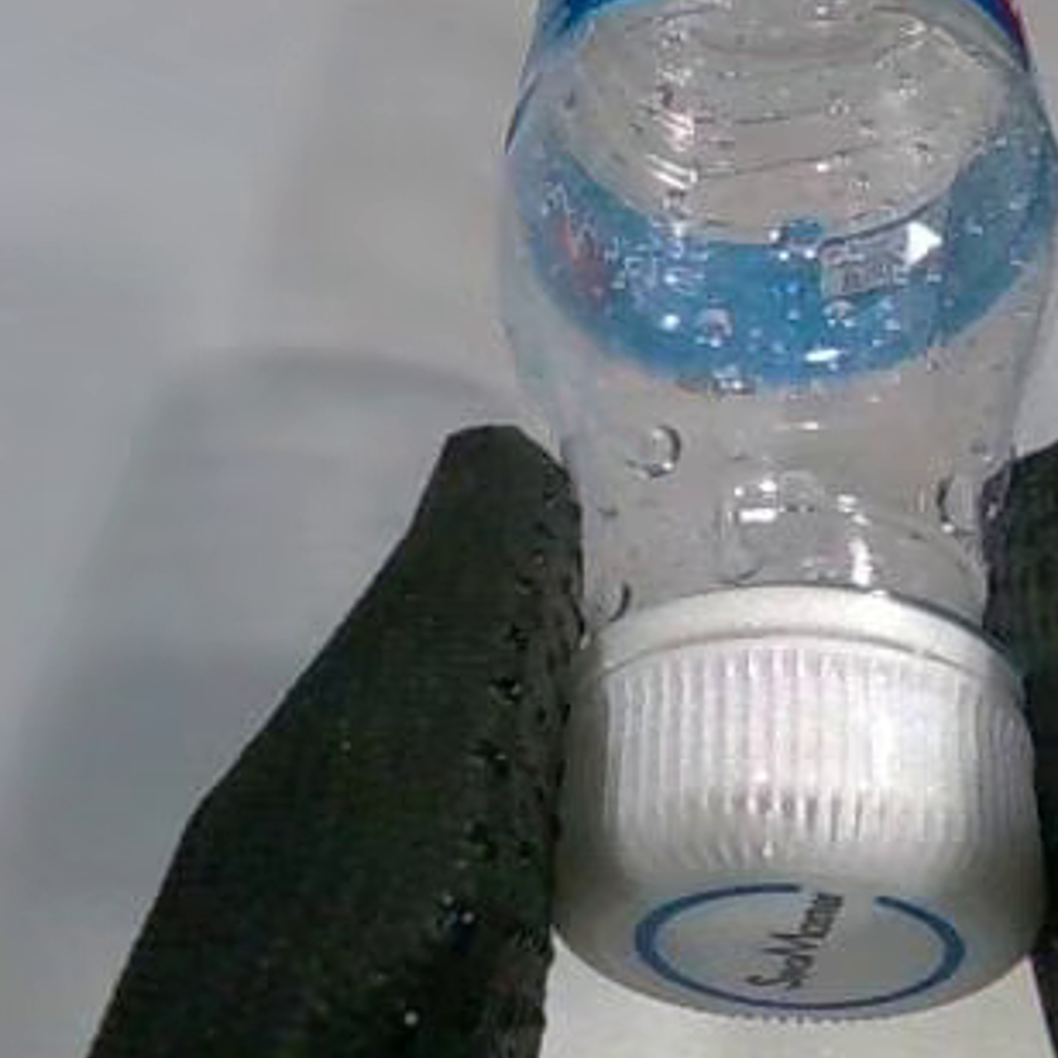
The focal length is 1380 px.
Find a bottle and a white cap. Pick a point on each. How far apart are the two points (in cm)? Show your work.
Bottle: pixel (784, 163), depth ≈ 10.7 cm
White cap: pixel (798, 839), depth ≈ 7.5 cm
Offset across the image ≈ 4.2 cm
Depth offset = 10.7 - 7.5 = 3.2 cm
Straight-line distance = sqrt(offset across the image^2 + depth offset^2) = sqrt(4.2^2 + 3.2^2) = 5.3 cm
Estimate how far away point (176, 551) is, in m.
0.187
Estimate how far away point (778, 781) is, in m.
0.076
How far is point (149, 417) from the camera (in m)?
0.201
